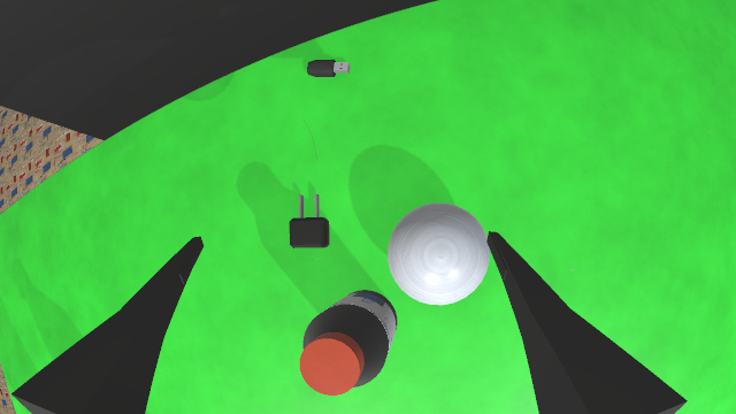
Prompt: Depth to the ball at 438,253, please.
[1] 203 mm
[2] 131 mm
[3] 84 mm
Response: 1

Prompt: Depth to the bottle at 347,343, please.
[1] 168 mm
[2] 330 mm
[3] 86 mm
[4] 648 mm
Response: 1

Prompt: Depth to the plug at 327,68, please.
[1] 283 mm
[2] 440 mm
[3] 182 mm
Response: 1

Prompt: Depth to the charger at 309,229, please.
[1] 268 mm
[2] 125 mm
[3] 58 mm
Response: 1

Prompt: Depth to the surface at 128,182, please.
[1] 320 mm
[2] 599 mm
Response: 1

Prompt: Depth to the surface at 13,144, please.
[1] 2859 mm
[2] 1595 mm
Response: 2

